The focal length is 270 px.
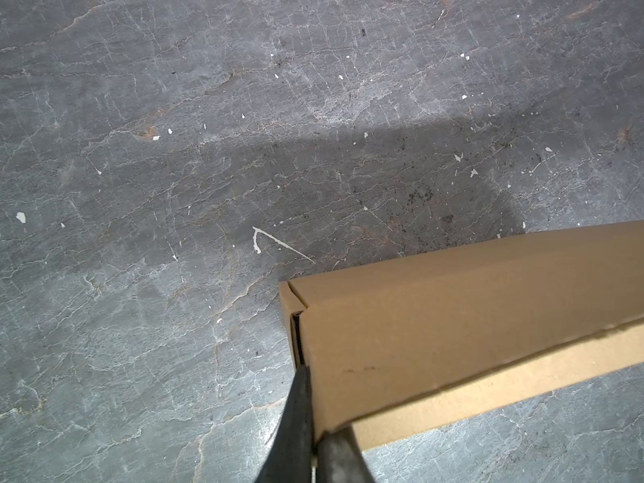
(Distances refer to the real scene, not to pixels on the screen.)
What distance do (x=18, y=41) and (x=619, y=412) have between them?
0.72 metres

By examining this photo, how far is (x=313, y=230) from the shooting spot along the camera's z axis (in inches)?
10.84

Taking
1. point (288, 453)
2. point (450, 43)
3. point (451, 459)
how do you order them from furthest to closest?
point (450, 43), point (451, 459), point (288, 453)

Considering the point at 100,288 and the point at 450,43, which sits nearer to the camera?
the point at 100,288

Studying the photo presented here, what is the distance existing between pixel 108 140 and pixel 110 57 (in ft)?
0.27

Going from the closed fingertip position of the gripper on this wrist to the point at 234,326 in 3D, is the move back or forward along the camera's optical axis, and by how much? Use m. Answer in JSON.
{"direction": "forward", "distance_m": 0.156}

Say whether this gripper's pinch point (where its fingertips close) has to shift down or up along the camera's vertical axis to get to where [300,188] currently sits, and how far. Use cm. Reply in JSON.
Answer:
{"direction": "up", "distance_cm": 9.8}

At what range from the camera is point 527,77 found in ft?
1.14

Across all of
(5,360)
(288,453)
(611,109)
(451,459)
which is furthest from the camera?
(611,109)

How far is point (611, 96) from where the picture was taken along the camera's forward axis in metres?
0.37

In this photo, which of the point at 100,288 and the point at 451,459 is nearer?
the point at 100,288

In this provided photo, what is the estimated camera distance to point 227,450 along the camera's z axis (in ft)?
0.79

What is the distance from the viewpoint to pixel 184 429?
0.24m

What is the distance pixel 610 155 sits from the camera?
0.35 meters

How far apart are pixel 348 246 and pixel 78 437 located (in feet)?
0.90

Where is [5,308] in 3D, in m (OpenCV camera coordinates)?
(-0.266, 0.052, 0.224)

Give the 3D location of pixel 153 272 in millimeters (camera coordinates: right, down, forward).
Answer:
(-154, 26, 246)

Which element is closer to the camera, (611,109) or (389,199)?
(389,199)

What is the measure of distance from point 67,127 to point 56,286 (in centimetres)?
13.9

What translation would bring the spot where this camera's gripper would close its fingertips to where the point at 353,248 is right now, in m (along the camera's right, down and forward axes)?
(0.036, -0.041, 0.184)

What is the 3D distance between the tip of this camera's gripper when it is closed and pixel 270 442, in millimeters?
197

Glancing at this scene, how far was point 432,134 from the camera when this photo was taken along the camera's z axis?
0.31 m

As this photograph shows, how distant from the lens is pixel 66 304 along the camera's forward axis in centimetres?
23.2

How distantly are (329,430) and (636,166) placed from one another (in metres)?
0.52

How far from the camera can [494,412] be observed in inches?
11.23

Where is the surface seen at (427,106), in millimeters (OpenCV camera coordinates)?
(124, -150, 315)

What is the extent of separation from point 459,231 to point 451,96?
153 millimetres
